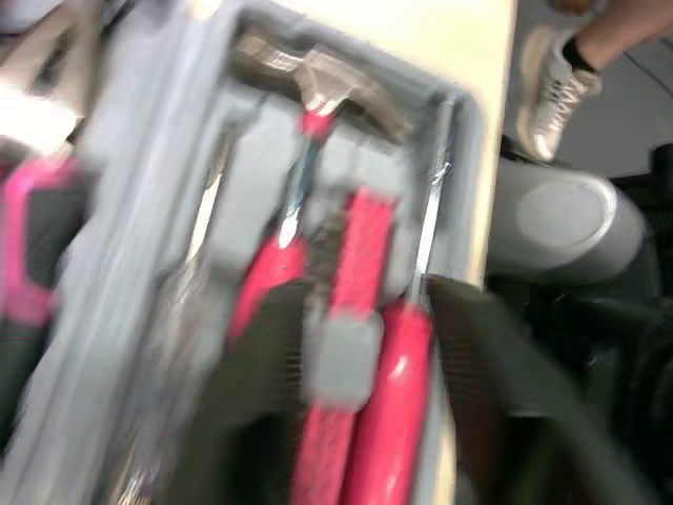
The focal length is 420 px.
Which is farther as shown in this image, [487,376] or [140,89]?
[140,89]

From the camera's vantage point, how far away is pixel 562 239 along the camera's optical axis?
292mm

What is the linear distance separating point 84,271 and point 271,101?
0.292 feet

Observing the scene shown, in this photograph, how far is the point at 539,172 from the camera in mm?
316

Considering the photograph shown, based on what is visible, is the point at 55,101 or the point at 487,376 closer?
the point at 487,376

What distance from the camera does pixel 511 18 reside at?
0.223 meters

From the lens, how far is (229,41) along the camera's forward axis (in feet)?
0.500

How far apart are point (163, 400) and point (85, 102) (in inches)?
3.99

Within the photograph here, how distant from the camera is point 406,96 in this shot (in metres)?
0.180

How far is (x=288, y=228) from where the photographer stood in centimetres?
15.0

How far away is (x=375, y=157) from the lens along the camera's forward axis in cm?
16.5

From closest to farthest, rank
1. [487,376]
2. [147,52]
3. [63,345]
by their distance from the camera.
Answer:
[487,376] < [63,345] < [147,52]

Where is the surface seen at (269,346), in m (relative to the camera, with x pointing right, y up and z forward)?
(-0.011, -0.016, 0.071)

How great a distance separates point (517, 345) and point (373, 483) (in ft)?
0.325

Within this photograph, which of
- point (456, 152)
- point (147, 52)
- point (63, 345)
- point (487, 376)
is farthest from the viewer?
point (456, 152)

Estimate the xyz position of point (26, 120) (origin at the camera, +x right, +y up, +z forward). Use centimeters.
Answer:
(-9.6, 4.2, 12.7)

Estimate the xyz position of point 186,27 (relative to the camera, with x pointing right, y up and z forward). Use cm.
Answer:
(-5.4, 8.3, 14.9)

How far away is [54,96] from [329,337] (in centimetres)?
12.1

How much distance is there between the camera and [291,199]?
15.3 cm

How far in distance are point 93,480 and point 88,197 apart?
0.086 meters

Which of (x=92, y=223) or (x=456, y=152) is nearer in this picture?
(x=92, y=223)

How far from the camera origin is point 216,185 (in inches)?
5.72

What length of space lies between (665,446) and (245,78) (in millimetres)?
274
